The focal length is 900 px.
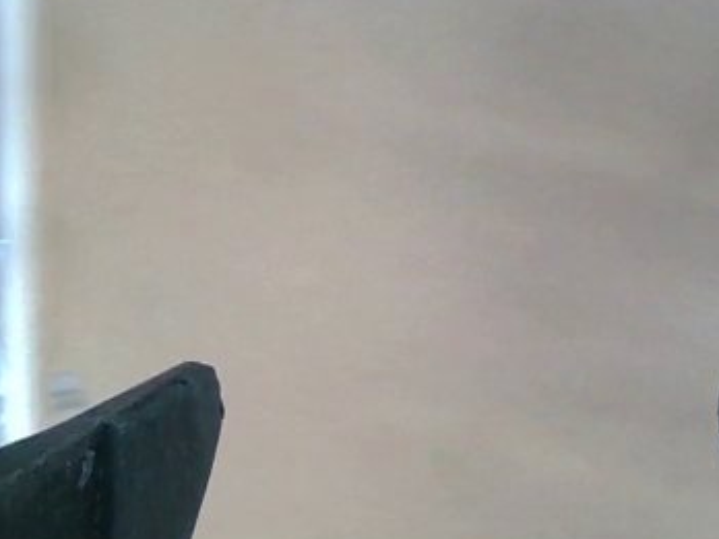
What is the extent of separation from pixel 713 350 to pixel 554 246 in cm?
5.9

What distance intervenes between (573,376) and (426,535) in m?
0.090

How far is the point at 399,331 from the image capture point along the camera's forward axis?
0.315 m

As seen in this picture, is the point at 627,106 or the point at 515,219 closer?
the point at 627,106

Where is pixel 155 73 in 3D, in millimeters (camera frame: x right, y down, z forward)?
(-70, -69, 333)

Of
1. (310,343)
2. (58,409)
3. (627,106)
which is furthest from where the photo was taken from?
(58,409)

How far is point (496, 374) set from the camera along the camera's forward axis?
0.302 meters

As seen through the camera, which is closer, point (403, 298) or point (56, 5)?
point (403, 298)

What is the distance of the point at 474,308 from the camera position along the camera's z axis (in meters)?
0.299

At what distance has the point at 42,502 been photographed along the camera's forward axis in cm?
9.8

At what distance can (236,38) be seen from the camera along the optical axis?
12.35 inches

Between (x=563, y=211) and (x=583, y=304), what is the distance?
1.21 inches

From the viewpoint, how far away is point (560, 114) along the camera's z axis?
0.877 ft

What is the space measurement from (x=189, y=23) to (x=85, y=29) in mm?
45

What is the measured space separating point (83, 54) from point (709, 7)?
0.223m

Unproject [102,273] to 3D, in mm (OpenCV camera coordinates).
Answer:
(-98, 2, 371)

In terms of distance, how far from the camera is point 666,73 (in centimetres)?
24.9

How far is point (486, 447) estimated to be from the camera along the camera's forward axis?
0.312m

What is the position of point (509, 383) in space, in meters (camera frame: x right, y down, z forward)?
(0.051, 0.039, 0.300)

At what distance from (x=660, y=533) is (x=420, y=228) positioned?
13.1cm

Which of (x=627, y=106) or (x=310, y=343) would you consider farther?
(x=310, y=343)

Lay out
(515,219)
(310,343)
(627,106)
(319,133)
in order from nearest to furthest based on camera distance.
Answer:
(627,106) → (515,219) → (319,133) → (310,343)

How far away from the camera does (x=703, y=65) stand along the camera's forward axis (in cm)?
24.3
